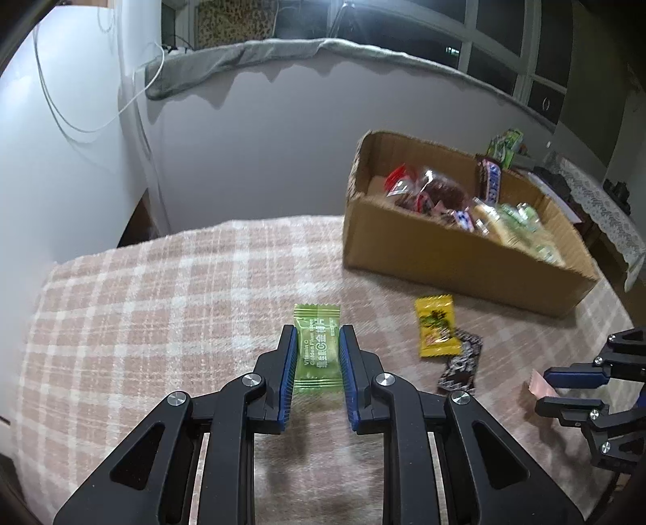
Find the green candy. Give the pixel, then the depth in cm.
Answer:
[317, 343], 11.9 cm

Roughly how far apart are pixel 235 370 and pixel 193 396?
0.032 meters

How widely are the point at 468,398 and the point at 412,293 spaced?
0.121 metres

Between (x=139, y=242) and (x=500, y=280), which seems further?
(x=139, y=242)

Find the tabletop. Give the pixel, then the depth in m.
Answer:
[161, 303], 0.160 m

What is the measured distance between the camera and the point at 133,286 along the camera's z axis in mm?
166

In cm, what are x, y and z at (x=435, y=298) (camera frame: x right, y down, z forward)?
(8.6, 2.1, 16.8)

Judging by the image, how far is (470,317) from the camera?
16.6 cm

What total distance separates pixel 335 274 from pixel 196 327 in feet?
0.355

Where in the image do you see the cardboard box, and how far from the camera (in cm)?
(444, 250), 15.0 cm

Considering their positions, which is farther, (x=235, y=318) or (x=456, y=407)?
(x=235, y=318)

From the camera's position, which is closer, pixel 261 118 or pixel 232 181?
pixel 261 118

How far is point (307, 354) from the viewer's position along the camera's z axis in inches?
4.59

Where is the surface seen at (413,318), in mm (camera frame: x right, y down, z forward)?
(68, 35, 166)

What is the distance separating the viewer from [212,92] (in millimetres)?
414

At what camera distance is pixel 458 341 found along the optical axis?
14.0cm

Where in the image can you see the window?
(347, 5)

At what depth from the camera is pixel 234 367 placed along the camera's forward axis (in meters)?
0.136

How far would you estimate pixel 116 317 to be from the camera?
0.480ft

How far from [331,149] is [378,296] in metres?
0.531

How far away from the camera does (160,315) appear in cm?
15.4
